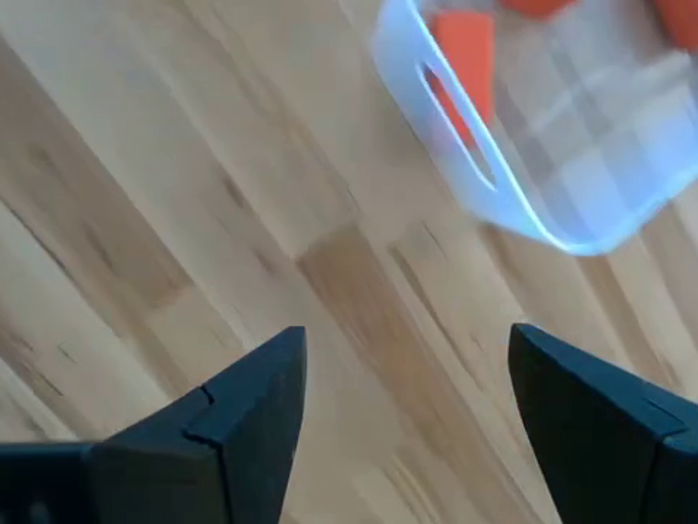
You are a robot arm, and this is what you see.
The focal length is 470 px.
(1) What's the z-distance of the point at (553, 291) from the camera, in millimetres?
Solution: 276 millimetres
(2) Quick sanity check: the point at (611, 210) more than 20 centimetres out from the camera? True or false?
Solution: true
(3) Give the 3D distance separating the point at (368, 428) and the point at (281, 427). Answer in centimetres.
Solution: 18.9 centimetres
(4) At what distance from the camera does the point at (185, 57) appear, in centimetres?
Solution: 22.4 centimetres
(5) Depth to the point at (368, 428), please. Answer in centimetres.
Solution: 26.1 centimetres
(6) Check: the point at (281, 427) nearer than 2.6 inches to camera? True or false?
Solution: false
